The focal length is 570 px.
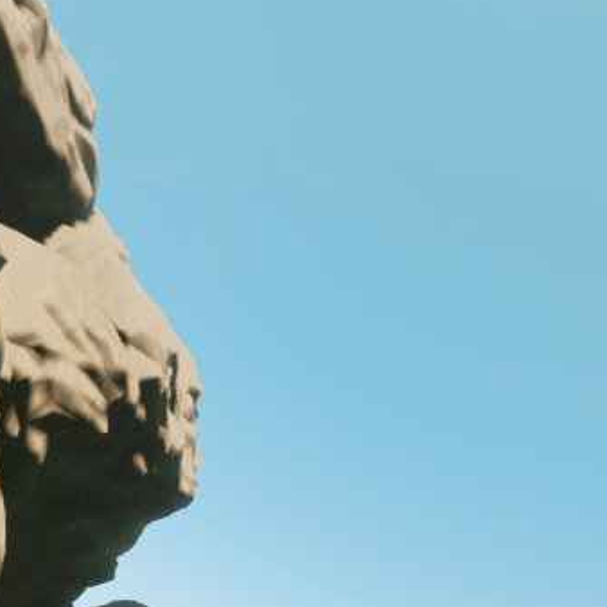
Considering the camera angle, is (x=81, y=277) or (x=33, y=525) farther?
(x=81, y=277)

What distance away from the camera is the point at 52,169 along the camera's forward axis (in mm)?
43255

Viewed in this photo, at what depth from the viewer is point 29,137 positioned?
41.3 meters

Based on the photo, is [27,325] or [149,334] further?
[149,334]

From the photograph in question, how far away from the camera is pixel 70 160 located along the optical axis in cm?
4524

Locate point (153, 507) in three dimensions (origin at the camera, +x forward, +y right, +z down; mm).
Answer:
(41735, -11603, 15758)

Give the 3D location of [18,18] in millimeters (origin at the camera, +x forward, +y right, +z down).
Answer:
(41242, -19152, -18450)

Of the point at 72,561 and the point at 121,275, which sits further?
the point at 121,275

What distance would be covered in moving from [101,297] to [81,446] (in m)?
10.1

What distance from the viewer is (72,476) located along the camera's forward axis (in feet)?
109

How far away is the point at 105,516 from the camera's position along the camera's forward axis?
36.3 meters

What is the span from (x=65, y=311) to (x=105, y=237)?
18.1 m

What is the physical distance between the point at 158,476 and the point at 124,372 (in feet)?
41.4

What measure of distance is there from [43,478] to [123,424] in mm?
5665

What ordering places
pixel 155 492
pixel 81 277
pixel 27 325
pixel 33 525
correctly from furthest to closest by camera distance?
pixel 155 492 → pixel 81 277 → pixel 33 525 → pixel 27 325

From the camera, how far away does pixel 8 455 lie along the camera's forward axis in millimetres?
25465

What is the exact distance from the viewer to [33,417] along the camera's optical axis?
26.8 metres

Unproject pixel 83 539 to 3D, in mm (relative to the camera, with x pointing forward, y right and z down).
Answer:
(36789, -15135, 16238)

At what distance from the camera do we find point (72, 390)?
96.8 feet

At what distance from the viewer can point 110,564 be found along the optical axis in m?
42.4

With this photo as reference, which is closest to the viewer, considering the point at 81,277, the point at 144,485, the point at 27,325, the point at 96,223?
the point at 27,325

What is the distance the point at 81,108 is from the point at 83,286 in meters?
20.2

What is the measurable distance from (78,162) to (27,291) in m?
18.8
